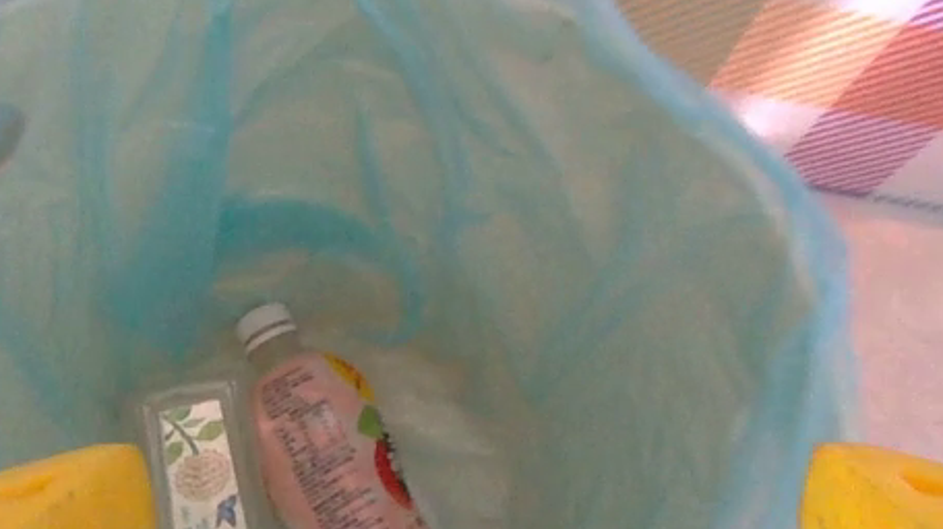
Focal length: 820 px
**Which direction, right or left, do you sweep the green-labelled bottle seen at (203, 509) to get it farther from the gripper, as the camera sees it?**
Left

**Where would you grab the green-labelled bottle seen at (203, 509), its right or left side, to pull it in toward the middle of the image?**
Right

